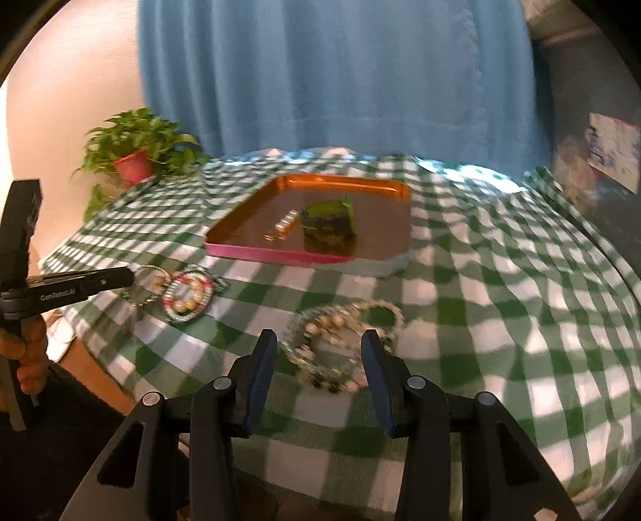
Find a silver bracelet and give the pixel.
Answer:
(282, 226)

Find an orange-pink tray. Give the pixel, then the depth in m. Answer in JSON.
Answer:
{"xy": [276, 255], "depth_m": 0.247}

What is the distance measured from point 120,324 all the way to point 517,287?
0.41m

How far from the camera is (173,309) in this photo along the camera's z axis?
20.0cm

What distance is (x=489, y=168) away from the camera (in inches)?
17.56

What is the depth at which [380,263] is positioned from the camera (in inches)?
8.41

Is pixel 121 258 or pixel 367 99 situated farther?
pixel 367 99

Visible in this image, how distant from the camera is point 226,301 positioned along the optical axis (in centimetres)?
21.5

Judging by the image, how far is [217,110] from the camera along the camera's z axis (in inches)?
23.68

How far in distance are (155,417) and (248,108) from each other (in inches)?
30.38

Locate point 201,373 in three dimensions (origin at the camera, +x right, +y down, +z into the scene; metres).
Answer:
(-0.086, 0.074, 0.155)

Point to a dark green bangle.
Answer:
(328,231)

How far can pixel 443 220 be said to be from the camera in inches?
12.19

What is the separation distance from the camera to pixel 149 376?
0.15 m

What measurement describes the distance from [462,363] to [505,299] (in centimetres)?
8.9

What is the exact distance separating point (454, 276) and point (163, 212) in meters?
0.53

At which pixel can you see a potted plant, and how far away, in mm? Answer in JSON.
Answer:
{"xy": [137, 156], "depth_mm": 529}

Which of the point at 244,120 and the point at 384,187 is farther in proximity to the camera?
the point at 244,120

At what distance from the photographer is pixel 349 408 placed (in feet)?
0.43

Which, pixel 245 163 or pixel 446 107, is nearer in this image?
pixel 446 107

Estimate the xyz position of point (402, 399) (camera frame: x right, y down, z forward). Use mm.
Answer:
(26, 40, 66)

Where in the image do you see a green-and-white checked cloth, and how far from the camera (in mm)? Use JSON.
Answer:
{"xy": [500, 301], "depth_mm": 175}
